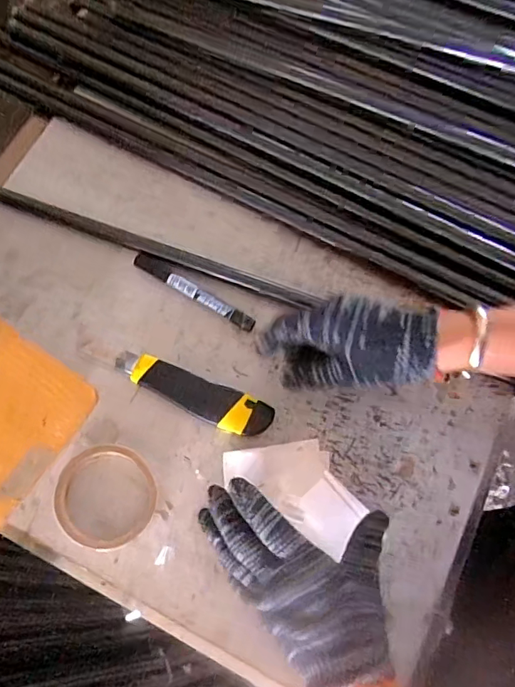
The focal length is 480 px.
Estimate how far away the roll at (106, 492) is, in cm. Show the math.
Edges: (106, 444), (106, 552)
Real size parallel to the image plane ≈ 9.7 cm
Apparent size = 552 - 444 = 108 px
Depth = focal length · real size / apparent size = 480 · 9.7 / 108 = 43.1 cm
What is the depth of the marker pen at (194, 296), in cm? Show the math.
Edges: (136, 255), (254, 328)
Real size parallel to the image plane ≈ 14.1 cm
Apparent size = √((254 - 136)² + (328 - 255)²) = 139 px
Depth = focal length · real size / apparent size = 480 · 14.1 / 139 = 48.7 cm
